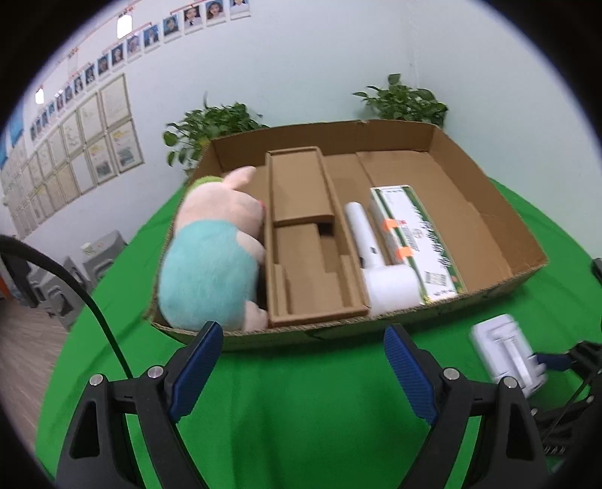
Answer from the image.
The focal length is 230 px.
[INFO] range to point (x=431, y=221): 25.7 centimeters
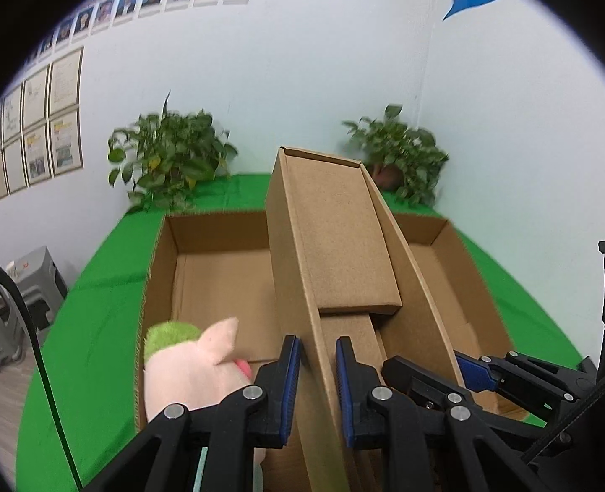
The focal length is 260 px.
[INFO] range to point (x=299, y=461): 18.4 centimeters
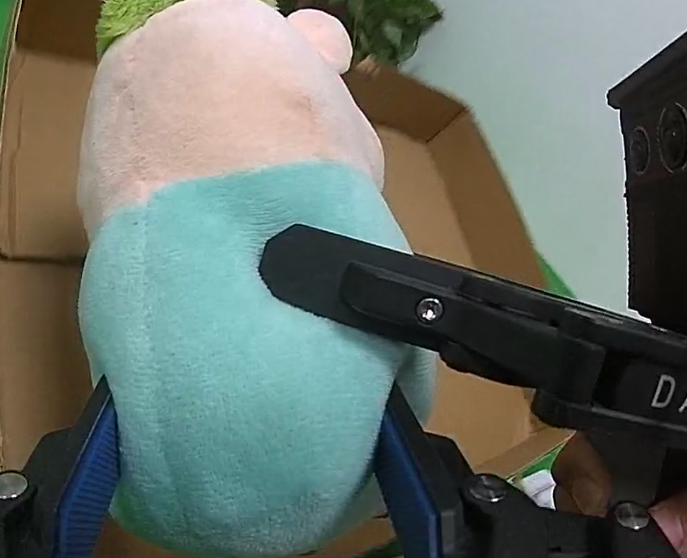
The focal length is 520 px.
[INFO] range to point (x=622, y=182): 79.5 centimeters
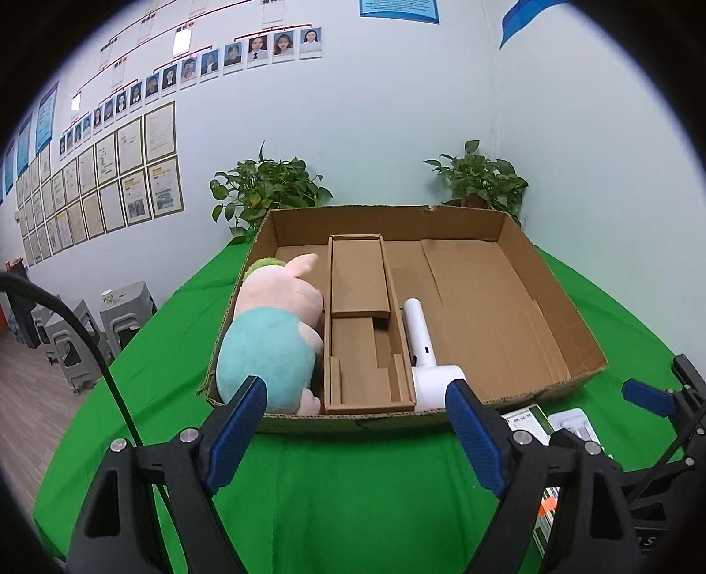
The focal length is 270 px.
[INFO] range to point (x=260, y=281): 27.7 centimeters
